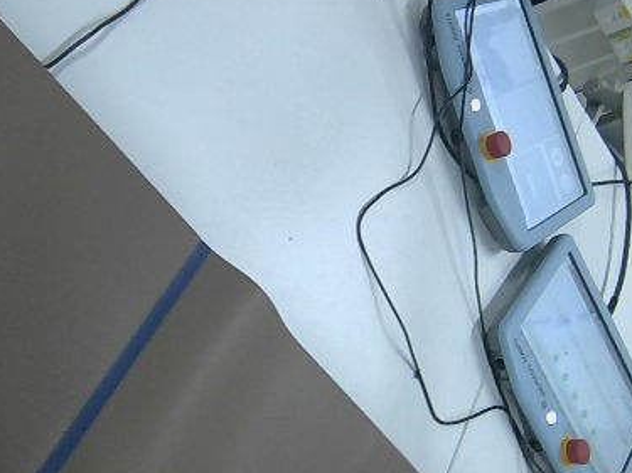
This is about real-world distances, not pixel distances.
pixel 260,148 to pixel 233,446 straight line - 297 mm.
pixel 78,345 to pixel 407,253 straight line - 448 mm.
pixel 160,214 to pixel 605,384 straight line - 701 mm.
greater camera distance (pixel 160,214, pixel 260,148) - Pixel 260,148.
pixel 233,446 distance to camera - 486 mm.
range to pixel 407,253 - 811 mm.
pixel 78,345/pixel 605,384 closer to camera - Pixel 78,345.
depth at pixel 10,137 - 424 mm.
